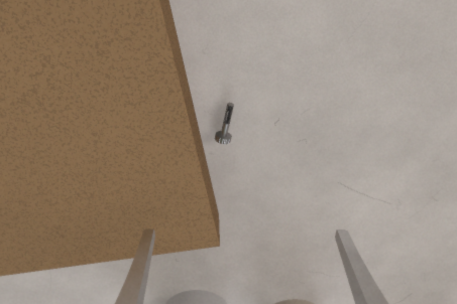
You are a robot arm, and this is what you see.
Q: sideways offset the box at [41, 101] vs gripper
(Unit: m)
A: Left by 0.093 m.
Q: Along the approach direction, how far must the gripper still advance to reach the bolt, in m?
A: ~0.078 m.
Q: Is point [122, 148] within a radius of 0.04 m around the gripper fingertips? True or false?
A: False.
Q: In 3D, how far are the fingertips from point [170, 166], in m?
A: ~0.065 m.
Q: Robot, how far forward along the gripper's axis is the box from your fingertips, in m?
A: ~0.051 m.
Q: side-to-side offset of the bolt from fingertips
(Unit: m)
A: Left by 0.008 m.
